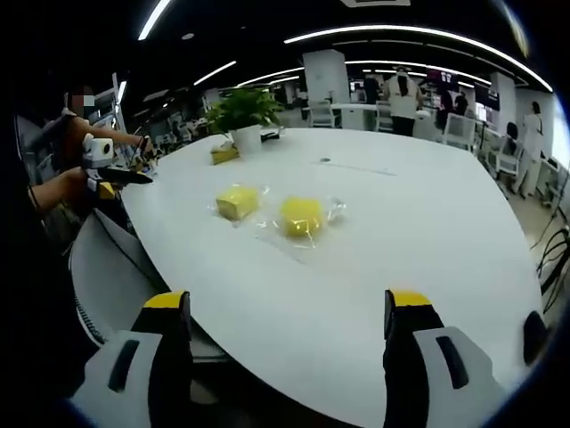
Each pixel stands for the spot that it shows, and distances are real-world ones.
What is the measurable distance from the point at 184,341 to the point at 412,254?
0.32 metres

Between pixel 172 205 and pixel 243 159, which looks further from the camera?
pixel 243 159

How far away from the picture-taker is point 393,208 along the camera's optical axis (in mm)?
357

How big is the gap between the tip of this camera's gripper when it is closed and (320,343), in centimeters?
11.1

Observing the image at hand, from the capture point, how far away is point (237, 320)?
213 millimetres

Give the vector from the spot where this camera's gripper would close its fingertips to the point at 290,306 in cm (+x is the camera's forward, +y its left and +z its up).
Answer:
(9.7, 0.5, -7.0)

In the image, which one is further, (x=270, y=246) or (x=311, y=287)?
(x=270, y=246)

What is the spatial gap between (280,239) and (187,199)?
39.1cm

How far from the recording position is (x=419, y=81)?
337.6 cm

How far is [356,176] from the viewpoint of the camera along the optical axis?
1.634 feet

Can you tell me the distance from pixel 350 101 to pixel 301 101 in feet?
4.74

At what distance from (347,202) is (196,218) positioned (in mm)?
374

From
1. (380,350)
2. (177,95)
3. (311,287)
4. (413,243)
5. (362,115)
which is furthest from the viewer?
(177,95)

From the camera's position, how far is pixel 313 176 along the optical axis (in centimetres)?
53.8

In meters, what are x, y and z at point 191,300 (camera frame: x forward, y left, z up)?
(0.245, 0.150, -0.141)

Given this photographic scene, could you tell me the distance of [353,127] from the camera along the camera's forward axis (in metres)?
2.77

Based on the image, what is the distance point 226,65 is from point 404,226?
18.622ft

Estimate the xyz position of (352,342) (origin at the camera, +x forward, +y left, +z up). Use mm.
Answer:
(167, -75, -151)

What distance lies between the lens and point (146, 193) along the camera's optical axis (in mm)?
722

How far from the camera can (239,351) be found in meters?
0.17

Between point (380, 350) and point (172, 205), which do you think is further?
point (172, 205)

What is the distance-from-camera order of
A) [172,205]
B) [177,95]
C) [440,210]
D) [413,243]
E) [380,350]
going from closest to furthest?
[380,350], [413,243], [440,210], [172,205], [177,95]

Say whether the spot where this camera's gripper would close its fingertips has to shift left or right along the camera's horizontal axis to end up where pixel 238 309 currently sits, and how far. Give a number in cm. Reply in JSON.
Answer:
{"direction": "left", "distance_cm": 7.7}

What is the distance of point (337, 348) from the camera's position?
165 mm

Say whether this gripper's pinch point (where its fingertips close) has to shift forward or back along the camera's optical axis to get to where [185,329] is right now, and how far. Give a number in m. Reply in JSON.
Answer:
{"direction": "back", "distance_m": 0.055}

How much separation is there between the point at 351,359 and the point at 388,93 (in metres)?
2.91

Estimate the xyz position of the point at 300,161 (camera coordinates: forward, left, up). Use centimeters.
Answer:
(65.8, -5.1, 17.5)
